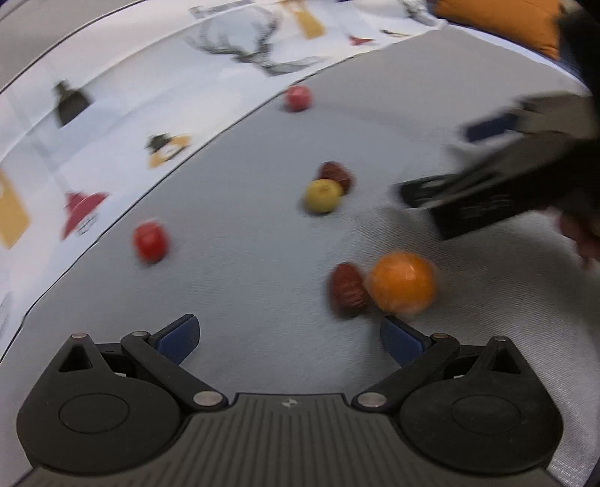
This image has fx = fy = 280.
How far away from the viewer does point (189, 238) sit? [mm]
approximately 209mm
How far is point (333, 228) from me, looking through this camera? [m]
approximately 0.188m
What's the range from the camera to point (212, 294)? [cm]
approximately 17.5cm
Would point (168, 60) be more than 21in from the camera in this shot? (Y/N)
N
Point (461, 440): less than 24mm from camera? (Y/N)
N
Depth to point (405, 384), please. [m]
approximately 0.065m
